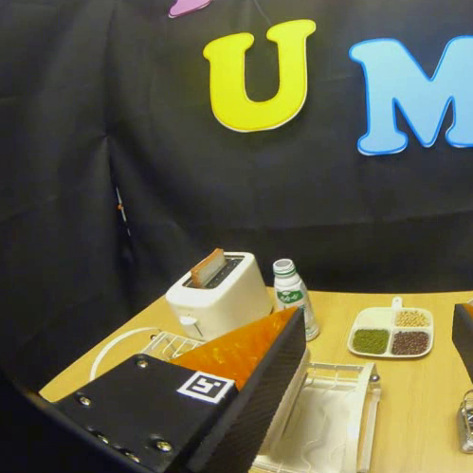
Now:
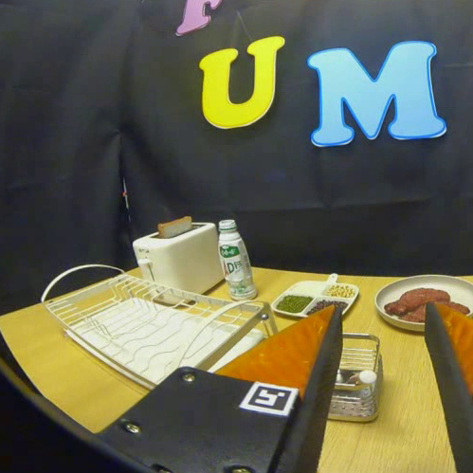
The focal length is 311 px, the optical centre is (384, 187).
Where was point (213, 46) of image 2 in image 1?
[220, 30]
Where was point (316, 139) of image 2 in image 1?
[363, 147]
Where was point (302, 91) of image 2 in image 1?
[340, 88]
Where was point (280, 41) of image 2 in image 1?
[309, 26]
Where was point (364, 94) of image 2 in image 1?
[418, 95]
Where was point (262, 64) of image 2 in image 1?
[288, 54]
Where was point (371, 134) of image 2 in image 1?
[427, 141]
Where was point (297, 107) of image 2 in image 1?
[332, 106]
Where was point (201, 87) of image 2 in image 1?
[208, 80]
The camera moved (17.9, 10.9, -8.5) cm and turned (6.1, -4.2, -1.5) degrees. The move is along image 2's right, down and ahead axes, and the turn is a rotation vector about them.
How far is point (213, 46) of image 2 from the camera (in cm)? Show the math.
Match in image 1: (220, 30)
Lens distortion: too large to triangulate
Depth ~ 78.4 cm
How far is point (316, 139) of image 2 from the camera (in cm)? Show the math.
Match in image 1: (363, 147)
Lens distortion: too large to triangulate
Depth ~ 77.9 cm
